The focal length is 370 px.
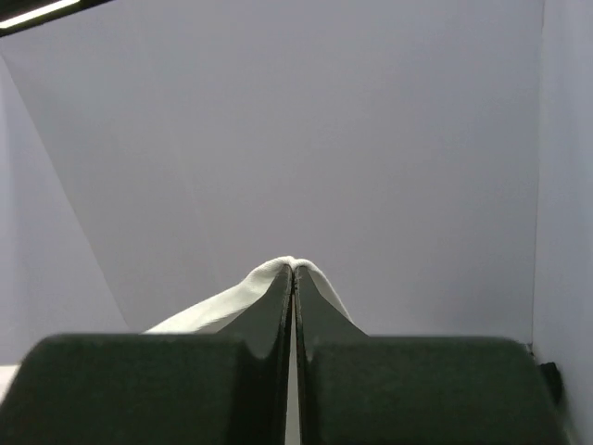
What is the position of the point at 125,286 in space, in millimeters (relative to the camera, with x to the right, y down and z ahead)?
(-546, 192, 1153)

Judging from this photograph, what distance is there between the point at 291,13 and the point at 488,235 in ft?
2.093

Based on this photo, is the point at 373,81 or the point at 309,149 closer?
the point at 373,81

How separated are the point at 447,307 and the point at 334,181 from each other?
0.433 meters

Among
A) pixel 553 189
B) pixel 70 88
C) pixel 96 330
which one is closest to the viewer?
pixel 553 189

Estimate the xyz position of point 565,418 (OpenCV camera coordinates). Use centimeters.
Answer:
(54.1, 38.6, 72.5)

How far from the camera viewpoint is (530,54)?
25.74 inches

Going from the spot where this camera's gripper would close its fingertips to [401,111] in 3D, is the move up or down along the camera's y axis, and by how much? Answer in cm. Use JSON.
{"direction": "up", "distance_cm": 25.8}

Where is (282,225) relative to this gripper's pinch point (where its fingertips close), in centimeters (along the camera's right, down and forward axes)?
(-3.7, -2.1, 79.3)

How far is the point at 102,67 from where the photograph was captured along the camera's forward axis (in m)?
0.861

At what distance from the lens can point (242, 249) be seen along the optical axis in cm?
100.3

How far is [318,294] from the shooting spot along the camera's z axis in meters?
0.108

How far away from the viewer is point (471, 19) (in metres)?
0.652

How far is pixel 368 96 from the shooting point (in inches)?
29.80

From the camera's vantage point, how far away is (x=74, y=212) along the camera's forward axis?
3.504ft

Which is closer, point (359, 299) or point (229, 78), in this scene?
point (229, 78)

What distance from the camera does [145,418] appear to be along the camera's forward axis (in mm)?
30

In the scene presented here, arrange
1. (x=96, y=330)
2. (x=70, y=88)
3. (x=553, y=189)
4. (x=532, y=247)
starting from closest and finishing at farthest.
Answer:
(x=553, y=189) → (x=532, y=247) → (x=70, y=88) → (x=96, y=330)

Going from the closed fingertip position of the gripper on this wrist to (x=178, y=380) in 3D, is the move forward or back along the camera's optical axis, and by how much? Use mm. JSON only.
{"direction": "back", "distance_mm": 118}

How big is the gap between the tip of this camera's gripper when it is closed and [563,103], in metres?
0.668

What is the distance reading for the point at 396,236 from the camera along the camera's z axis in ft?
2.881

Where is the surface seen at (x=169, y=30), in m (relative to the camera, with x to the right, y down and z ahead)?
(-0.280, -0.430, 0.789)

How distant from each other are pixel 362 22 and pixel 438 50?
155mm

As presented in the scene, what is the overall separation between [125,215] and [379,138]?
2.400 ft

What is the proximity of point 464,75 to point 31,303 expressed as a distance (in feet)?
3.701

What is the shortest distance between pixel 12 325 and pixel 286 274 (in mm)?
1024

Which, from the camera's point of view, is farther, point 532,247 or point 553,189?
point 532,247
